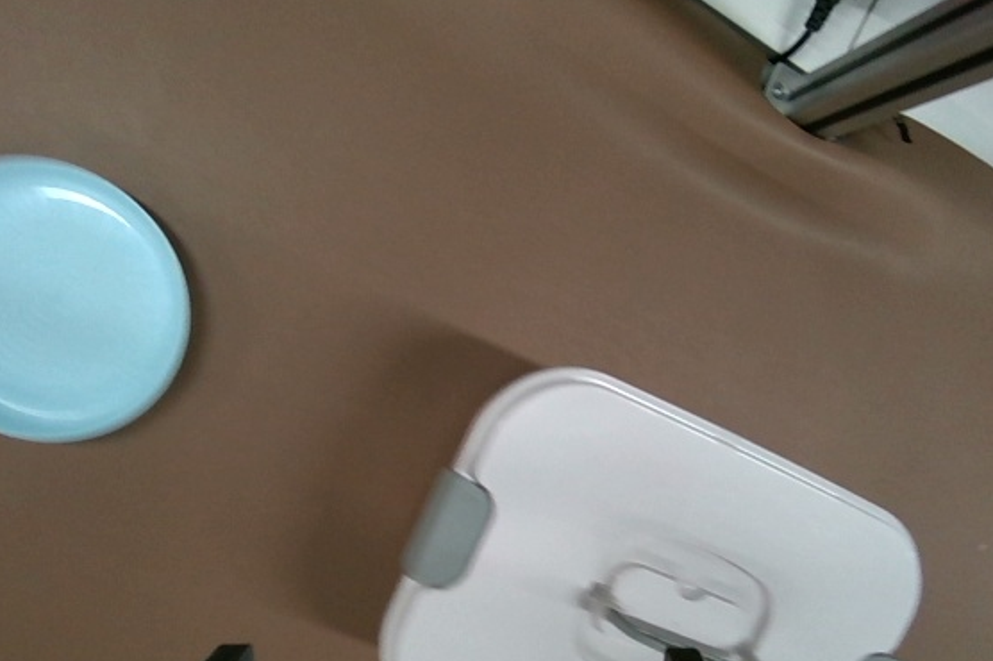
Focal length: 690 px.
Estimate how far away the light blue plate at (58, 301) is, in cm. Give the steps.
Physical size: about 18.7 cm
Edge pixels: (57, 161), (57, 440)
Apparent size = 440 - 161 = 279 px
Distance from the camera = focal length * physical size / apparent size = 690 * 18.7 / 279 = 46.2 cm
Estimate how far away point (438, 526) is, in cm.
38.9
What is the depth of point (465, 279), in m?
0.53
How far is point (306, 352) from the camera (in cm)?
51.5
